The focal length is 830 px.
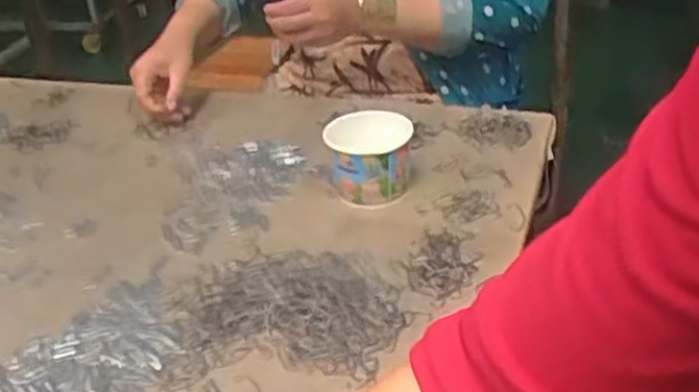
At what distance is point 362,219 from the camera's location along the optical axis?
850 millimetres

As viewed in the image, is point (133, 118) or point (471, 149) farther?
point (133, 118)

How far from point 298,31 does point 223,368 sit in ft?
1.610

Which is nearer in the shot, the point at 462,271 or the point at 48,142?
the point at 462,271

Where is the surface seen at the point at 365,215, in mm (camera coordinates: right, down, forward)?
(17, 20, 855)

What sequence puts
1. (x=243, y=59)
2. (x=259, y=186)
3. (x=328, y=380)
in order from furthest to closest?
(x=243, y=59), (x=259, y=186), (x=328, y=380)

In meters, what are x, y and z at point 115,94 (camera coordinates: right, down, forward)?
(-0.324, -0.141, 1.150)

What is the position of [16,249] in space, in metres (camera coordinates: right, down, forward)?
(-0.341, 0.055, 0.853)

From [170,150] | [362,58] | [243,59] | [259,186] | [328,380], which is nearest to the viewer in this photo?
[328,380]

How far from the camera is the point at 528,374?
28.8 centimetres

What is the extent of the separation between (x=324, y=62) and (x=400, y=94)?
121 mm

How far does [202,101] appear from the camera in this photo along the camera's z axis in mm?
1125

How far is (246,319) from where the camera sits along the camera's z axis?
722 mm

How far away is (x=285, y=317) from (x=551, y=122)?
463 millimetres

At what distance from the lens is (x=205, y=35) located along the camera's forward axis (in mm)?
1102

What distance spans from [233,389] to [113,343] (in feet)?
0.429

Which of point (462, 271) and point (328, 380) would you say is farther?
point (462, 271)

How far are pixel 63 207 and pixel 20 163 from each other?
0.128 metres

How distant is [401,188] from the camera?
864 mm

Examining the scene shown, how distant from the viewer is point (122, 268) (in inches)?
31.60

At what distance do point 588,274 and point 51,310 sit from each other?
23.90 inches

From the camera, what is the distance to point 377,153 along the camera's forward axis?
0.828m

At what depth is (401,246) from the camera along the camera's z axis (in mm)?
805
